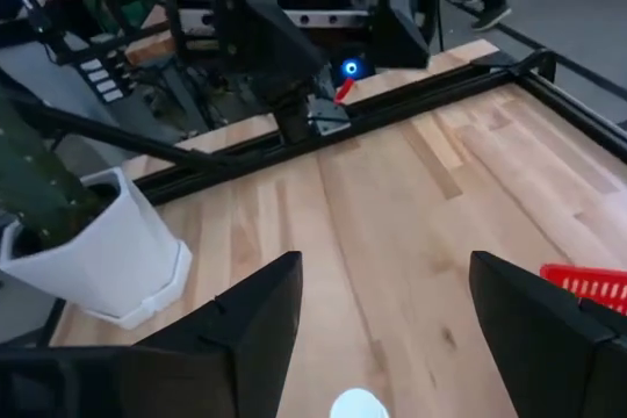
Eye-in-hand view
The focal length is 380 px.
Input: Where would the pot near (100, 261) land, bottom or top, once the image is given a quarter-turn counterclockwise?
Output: Bottom
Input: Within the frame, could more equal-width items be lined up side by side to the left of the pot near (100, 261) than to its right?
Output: No
